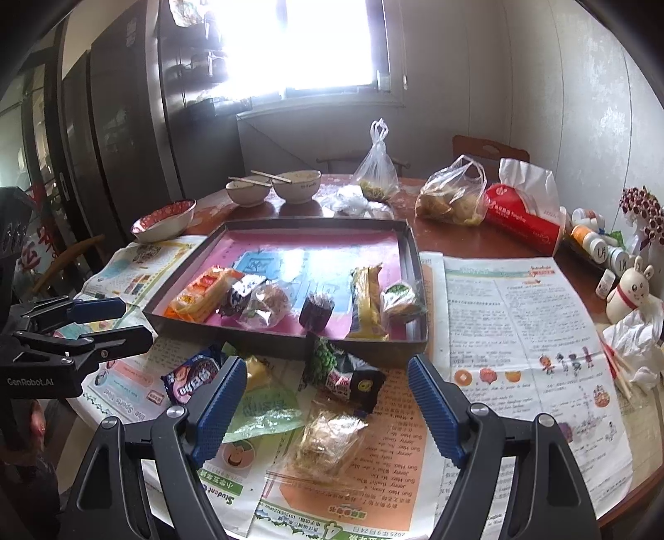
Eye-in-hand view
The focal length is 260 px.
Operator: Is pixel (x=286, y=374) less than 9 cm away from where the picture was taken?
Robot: No.
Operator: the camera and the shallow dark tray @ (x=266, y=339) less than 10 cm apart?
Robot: No.
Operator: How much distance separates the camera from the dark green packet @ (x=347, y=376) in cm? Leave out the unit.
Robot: 17.2
